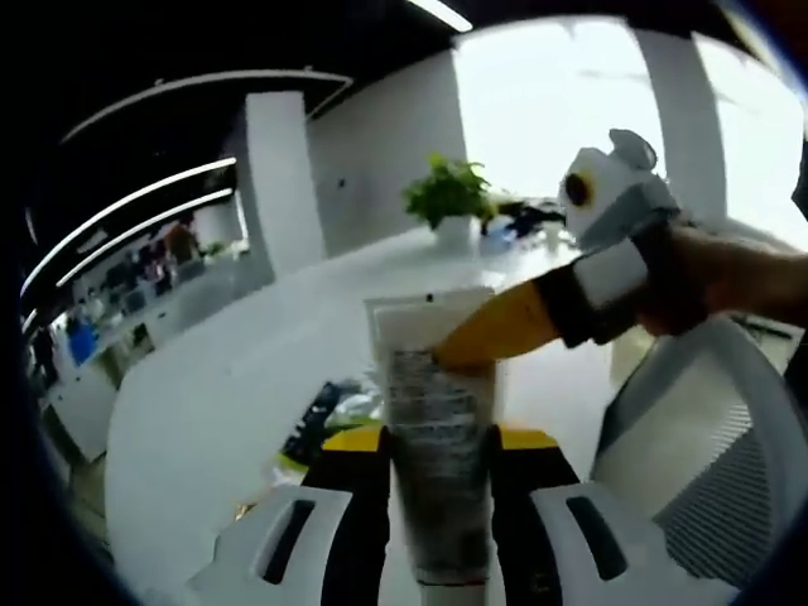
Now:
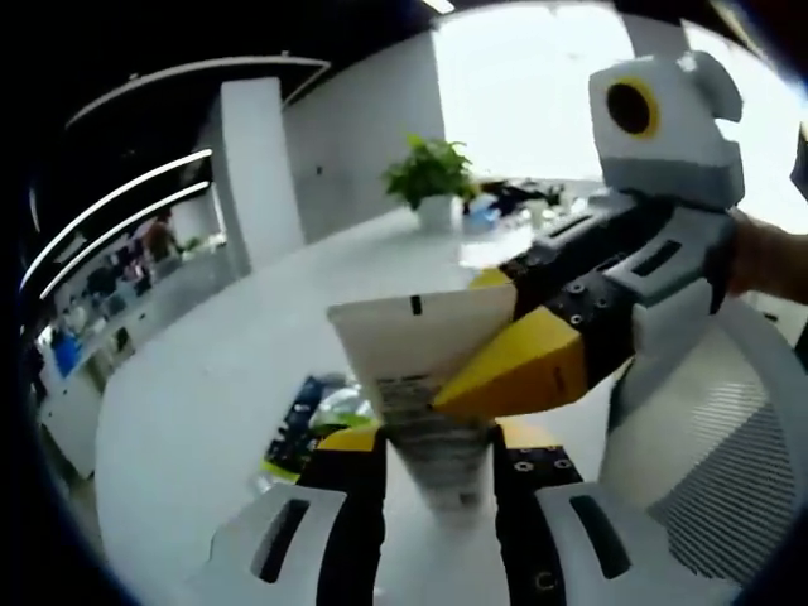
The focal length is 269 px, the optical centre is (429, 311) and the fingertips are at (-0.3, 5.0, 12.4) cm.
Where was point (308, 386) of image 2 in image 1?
[326, 391]
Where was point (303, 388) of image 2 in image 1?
[321, 391]
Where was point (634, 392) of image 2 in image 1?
[629, 410]
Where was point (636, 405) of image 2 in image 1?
[631, 425]
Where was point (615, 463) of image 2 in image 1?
[610, 476]
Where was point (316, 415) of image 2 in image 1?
[331, 417]
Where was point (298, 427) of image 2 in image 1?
[314, 426]
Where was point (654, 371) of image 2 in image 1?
[648, 390]
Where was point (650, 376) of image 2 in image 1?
[645, 396]
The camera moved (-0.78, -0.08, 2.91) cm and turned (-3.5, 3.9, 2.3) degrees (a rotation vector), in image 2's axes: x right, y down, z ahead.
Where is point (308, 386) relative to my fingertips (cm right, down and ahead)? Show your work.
In image 1: (326, 391)
Lens distortion: small
With the camera's turn undone = (326, 391) rotated by (3.5, -3.9, -2.3) degrees = (309, 380)
Shift in y = 380 − 386 = -6 px, too small to triangulate
Depth ≈ 31.1 cm
Right of the camera ≈ -15.5 cm
Down from the camera ≈ 9.7 cm
Offset = (right, down, depth) − fingertips = (-15.5, 9.7, 31.1) − (-0.3, 5.0, 12.4) = (-15.2, 4.7, 18.7) cm
Is that point where the fingertips would close? no
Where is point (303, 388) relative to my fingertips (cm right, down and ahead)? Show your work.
In image 1: (321, 391)
Lens distortion: too large to triangulate
Depth ≈ 30.9 cm
Right of the camera ≈ -16.2 cm
Down from the camera ≈ 9.9 cm
Offset = (right, down, depth) − fingertips = (-16.2, 9.9, 30.9) − (-0.3, 5.0, 12.4) = (-15.9, 4.9, 18.5) cm
Is that point where the fingertips would close? no
